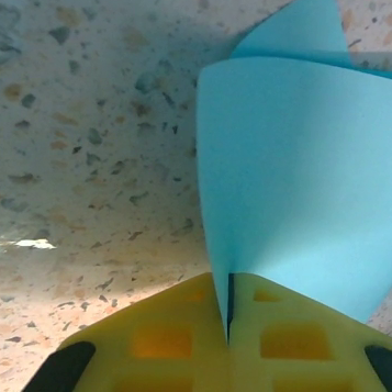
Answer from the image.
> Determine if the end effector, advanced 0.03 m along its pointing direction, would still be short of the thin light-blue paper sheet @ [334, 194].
no
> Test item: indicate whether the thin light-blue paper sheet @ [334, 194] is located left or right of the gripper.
right
